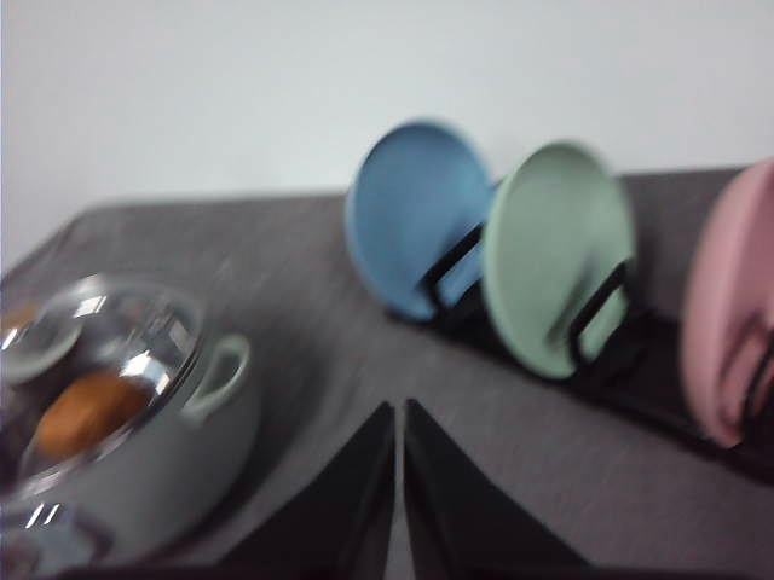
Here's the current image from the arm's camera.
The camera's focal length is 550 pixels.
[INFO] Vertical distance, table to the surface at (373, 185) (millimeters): 164
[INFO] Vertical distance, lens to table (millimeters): 400
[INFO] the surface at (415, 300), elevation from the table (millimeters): 44
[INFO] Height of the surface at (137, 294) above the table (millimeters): 134
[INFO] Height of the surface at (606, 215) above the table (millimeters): 96
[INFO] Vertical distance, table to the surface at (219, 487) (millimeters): 39
